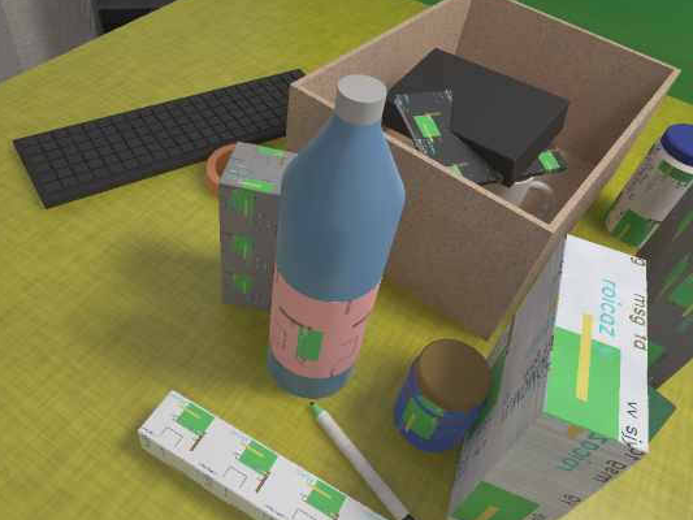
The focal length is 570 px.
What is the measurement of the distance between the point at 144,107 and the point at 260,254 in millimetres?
382

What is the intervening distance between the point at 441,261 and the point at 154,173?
377 mm

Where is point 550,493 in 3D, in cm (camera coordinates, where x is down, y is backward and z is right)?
(16.0, -39.6, 14.0)

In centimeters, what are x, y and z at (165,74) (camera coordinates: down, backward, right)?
(-28.7, -86.7, -28.0)

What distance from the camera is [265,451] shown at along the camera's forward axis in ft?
1.527

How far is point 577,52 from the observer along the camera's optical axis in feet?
2.577

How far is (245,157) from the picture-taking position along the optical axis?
19.69 inches

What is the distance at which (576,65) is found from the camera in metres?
0.796

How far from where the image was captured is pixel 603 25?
102.0 centimetres

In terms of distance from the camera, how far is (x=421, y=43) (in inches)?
30.61

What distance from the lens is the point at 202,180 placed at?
2.371ft

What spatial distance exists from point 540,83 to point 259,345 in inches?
22.45

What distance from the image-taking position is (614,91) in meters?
0.785

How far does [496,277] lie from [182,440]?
32.6 centimetres

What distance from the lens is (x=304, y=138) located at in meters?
0.620

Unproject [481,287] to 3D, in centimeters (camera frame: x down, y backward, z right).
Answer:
(2.8, -58.1, 13.6)

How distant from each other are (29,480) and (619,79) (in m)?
0.817

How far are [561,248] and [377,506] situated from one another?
26.3 centimetres
